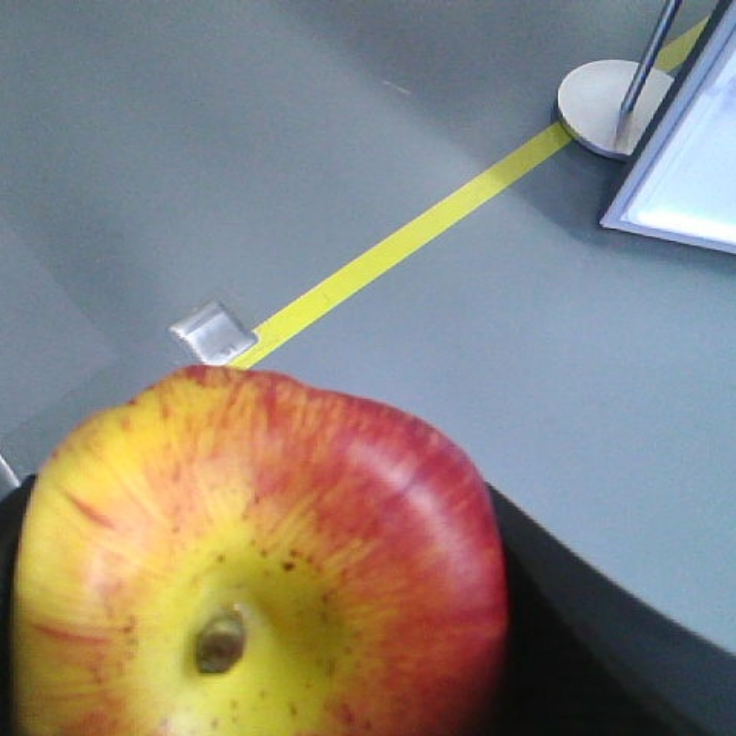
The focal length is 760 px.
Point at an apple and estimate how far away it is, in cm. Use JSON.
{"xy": [281, 506], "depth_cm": 9.4}
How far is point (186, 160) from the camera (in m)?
1.503
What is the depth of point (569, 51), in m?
1.676
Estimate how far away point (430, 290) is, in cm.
134.0
